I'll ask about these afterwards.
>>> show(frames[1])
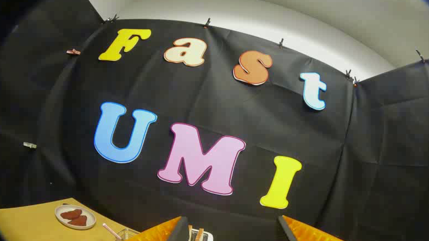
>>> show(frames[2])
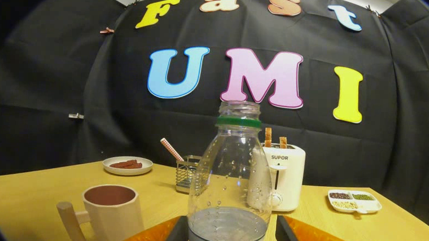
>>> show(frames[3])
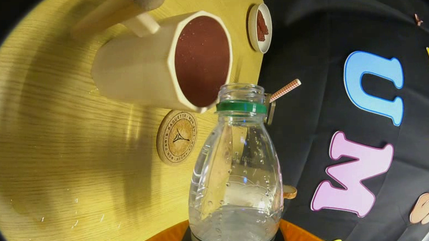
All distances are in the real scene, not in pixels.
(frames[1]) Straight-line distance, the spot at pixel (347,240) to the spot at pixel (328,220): 7.1 inches.
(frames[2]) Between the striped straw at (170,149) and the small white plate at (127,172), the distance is 9.2 inches.
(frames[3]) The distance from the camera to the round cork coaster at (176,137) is 10.1 inches.
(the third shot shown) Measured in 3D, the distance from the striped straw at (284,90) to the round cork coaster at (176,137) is 9.8 inches.
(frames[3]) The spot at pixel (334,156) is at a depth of 21.1 inches.
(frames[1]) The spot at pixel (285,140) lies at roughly 32.1 inches from the camera.
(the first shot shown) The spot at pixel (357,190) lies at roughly 24.8 inches from the camera.
